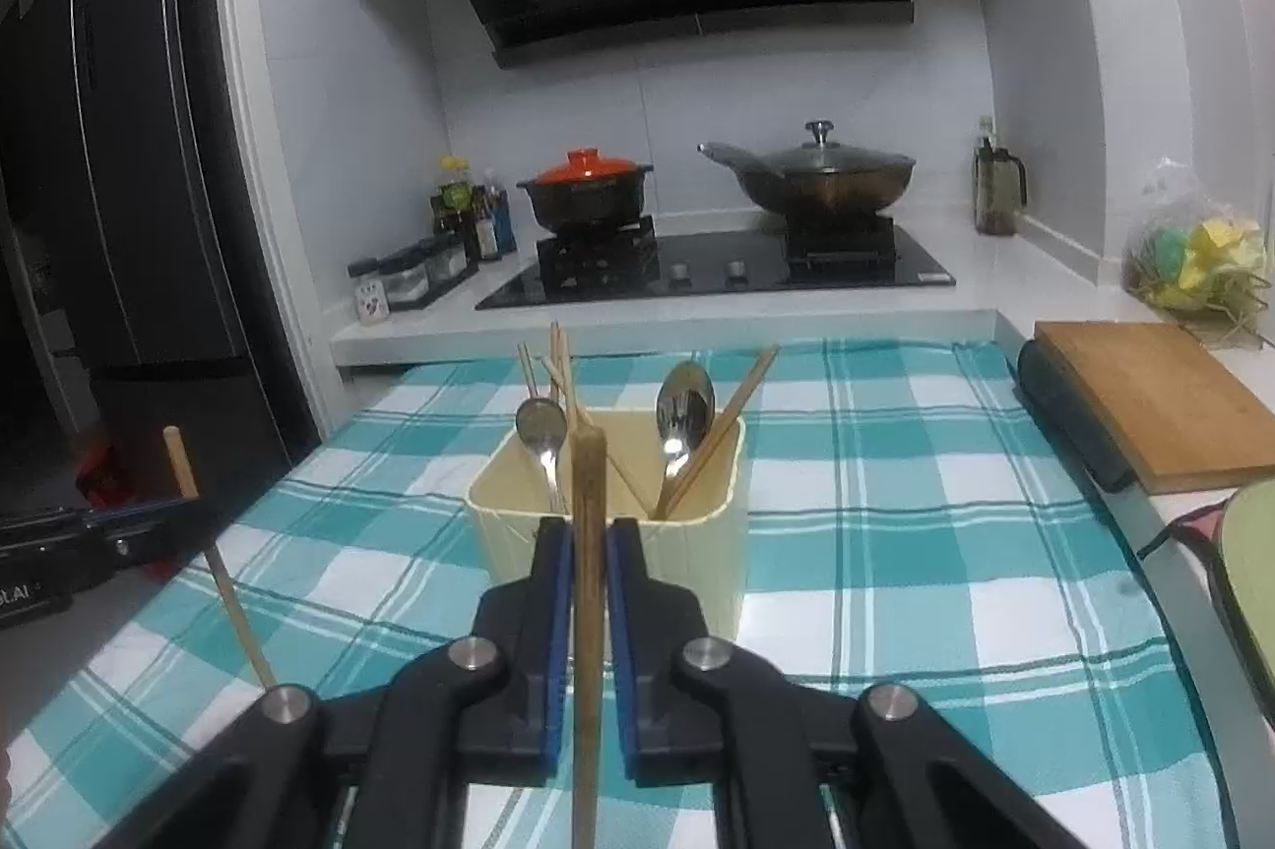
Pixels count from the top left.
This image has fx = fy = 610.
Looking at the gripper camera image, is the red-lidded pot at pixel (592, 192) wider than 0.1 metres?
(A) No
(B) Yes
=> B
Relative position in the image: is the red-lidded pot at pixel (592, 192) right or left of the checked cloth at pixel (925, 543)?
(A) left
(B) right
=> A
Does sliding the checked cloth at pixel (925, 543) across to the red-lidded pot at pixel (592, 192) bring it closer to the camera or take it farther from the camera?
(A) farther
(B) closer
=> A
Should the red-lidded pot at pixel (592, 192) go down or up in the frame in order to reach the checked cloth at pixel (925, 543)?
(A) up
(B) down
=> B
